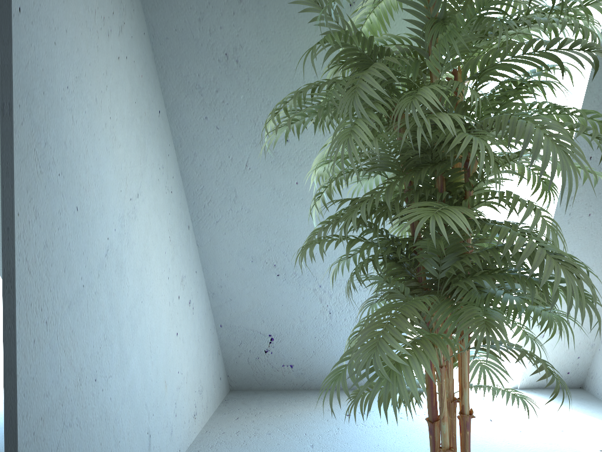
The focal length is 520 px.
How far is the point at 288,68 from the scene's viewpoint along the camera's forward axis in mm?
2163

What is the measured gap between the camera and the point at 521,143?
1.52 metres

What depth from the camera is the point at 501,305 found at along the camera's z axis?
1.25 metres

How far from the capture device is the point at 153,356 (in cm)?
205

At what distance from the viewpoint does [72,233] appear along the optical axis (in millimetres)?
1461

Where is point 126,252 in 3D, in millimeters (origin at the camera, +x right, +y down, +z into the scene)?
(-613, 92, 1826)

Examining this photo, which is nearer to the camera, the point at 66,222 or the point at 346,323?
the point at 66,222

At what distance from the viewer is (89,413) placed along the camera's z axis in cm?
153

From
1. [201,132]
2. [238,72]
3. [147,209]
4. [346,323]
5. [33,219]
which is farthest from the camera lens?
[346,323]

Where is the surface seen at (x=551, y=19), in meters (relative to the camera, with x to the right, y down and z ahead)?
(0.70, -0.57, 1.45)

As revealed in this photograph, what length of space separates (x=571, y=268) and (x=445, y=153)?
40cm

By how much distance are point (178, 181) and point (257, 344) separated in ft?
3.92

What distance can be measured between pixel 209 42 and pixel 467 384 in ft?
5.23

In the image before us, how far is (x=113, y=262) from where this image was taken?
1.72 meters

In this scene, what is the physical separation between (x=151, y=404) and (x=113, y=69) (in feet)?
4.11

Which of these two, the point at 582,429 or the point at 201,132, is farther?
the point at 582,429

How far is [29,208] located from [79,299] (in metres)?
0.34

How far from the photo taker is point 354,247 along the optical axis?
8.81 feet

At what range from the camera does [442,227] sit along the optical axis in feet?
3.45

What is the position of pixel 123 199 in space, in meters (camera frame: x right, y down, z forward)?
(-0.62, -0.09, 1.82)

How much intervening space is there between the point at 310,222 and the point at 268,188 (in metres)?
0.28

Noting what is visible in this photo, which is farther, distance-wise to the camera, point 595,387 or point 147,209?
point 595,387

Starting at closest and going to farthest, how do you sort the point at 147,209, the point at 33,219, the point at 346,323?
the point at 33,219
the point at 147,209
the point at 346,323
